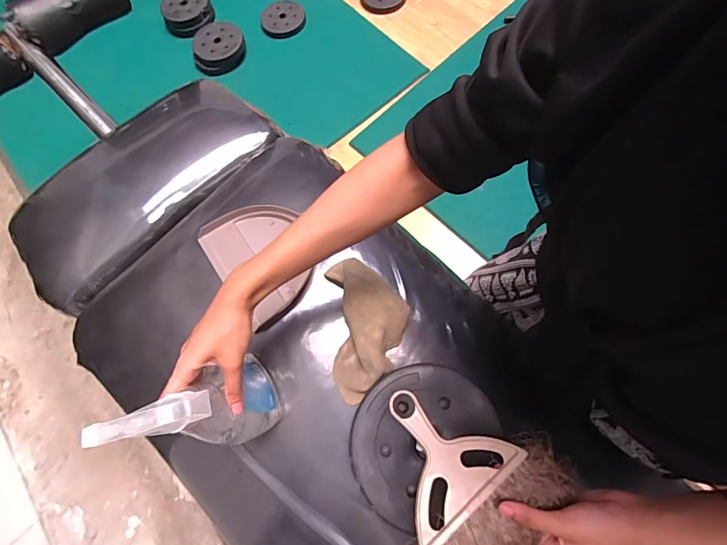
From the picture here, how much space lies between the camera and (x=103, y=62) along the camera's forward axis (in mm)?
1657

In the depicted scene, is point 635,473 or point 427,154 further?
point 635,473

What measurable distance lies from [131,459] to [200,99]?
88.7 cm

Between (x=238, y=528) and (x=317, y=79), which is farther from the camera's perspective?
(x=317, y=79)

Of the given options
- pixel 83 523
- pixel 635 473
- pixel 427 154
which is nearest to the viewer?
pixel 427 154

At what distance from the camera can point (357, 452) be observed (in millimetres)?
498

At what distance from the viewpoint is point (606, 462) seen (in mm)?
518

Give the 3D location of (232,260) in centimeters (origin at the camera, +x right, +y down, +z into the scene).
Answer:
(-18.1, -1.9, 59.9)

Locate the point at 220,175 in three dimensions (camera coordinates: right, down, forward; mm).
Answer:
(-241, -167, 720)

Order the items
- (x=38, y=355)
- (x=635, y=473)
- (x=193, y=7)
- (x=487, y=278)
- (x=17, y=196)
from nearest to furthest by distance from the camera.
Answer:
1. (x=635, y=473)
2. (x=487, y=278)
3. (x=38, y=355)
4. (x=17, y=196)
5. (x=193, y=7)

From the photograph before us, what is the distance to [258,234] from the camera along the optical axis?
1.984 ft

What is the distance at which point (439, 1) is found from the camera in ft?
5.005

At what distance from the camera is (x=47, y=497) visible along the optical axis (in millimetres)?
1102

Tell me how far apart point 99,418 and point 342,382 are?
92.5 cm

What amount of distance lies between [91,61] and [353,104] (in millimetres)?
1043

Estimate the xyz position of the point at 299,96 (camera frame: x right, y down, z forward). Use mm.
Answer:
(-242, -666, 1568)

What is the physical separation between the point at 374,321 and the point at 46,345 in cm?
115.9

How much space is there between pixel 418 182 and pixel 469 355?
31.2 centimetres

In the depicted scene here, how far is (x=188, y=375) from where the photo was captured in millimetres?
407

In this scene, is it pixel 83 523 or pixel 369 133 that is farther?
pixel 369 133

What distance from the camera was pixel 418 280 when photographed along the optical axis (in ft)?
2.018

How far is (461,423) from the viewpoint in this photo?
1.648 ft

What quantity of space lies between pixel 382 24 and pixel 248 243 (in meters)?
1.337
